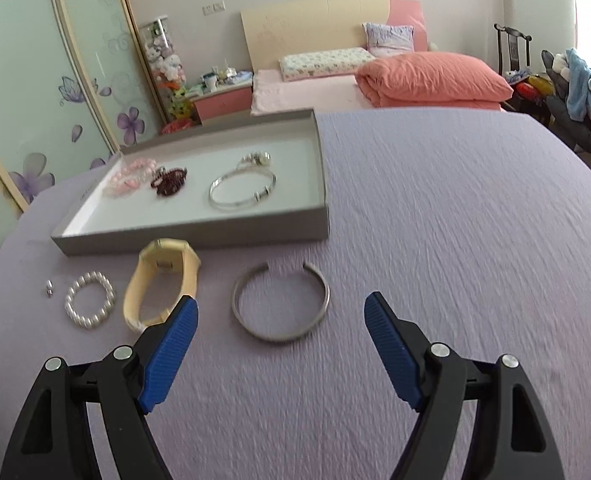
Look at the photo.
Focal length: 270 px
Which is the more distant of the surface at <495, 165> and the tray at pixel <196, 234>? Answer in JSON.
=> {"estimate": "surface at <495, 165>"}
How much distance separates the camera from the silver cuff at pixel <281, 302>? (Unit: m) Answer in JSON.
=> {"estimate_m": 0.181}
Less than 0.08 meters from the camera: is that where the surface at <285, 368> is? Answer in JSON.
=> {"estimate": false}
